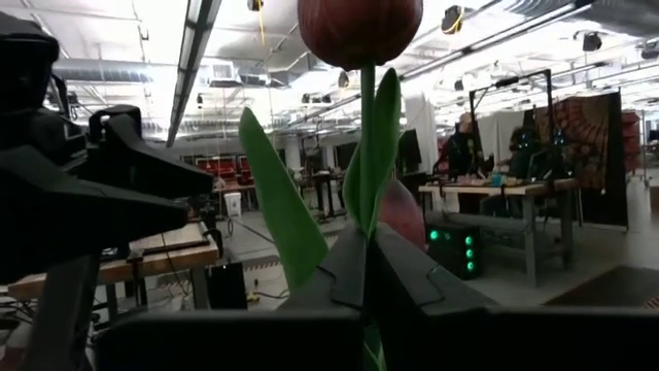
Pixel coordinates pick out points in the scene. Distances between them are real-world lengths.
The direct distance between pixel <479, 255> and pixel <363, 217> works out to 11 ft.
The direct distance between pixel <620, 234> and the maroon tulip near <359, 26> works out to 16 ft.
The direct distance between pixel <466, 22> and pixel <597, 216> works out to 10 ft.
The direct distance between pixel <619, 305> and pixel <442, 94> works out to 10 ft.
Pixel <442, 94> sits 15 ft from the camera.
